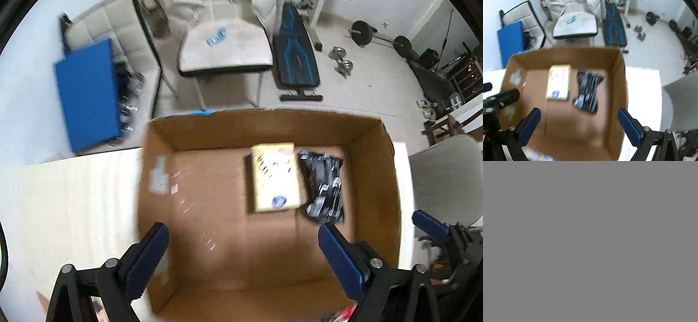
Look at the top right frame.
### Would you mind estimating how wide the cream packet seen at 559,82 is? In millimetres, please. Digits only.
54

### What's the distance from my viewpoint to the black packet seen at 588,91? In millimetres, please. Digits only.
211

